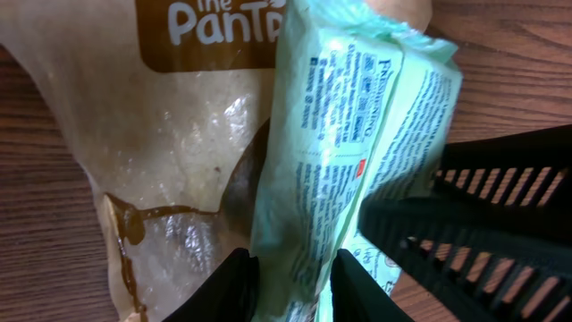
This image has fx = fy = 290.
| Hand cam up/down from the tool axis for the pack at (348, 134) | up |
| the pack left-right relation to gripper | right |
| depth at the pack (centimeters) | 8.3 |
